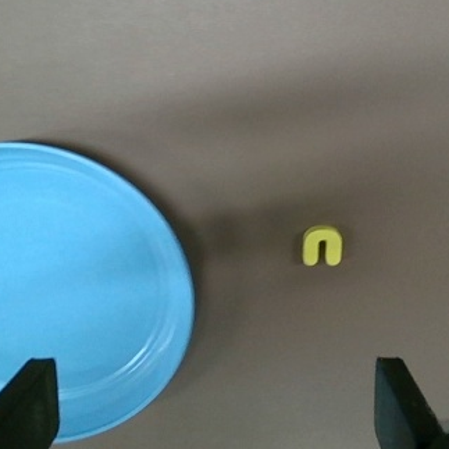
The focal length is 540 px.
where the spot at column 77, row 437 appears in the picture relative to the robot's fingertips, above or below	below
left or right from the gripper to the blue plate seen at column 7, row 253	left
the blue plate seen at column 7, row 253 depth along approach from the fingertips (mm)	165
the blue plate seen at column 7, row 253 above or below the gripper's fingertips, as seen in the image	above
